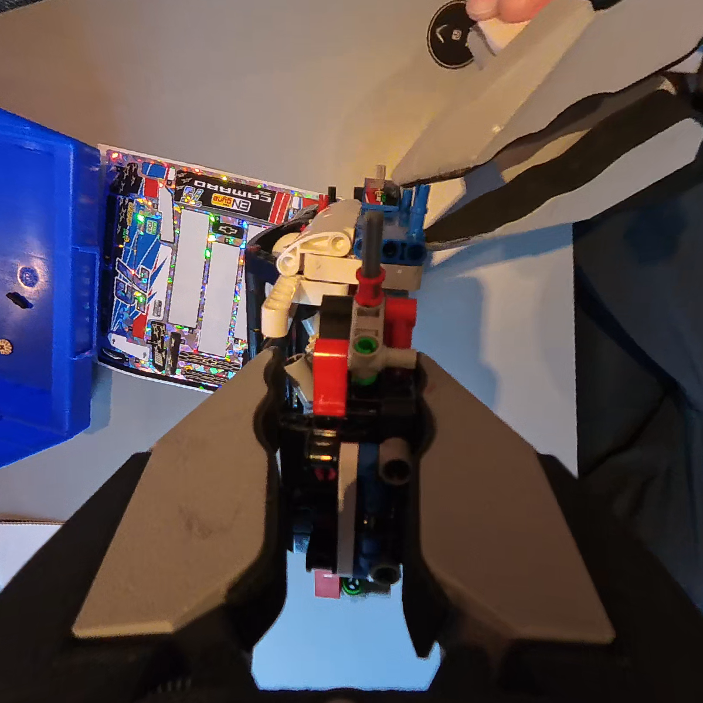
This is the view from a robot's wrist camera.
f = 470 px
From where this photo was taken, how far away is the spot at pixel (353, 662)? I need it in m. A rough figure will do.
about 0.41 metres

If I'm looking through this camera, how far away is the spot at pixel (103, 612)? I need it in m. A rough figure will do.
about 0.06 metres

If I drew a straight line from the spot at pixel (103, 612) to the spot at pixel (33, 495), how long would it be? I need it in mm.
about 452 millimetres

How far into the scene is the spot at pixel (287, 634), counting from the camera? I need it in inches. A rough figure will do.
about 16 inches

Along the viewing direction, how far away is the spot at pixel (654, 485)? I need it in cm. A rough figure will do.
about 48 centimetres

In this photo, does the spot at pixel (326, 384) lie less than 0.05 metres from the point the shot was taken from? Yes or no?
no

